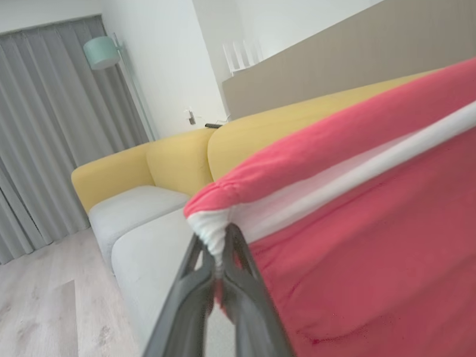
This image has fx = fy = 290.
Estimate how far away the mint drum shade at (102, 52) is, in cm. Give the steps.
Actual size ≈ 28.8 cm
Edge pixels: (86, 58), (117, 47)
Apparent size = √((117 − 86)² + (58 − 47)²) = 33 px
Distance from the camera = focal length × actual size ÷ apparent size = 290 × 28.8 ÷ 33 = 253.1 cm
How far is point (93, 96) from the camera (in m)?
3.08
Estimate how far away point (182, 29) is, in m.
1.73
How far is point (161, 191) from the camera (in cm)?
203.7
